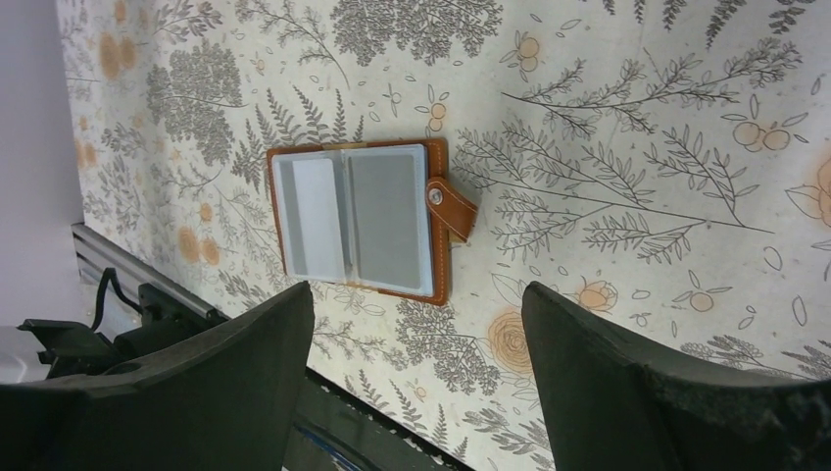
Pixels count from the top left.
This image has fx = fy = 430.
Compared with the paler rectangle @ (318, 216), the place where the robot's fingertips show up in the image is lower.
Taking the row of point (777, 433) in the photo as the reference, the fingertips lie above it.
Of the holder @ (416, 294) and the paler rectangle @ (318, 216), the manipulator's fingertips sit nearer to the holder.
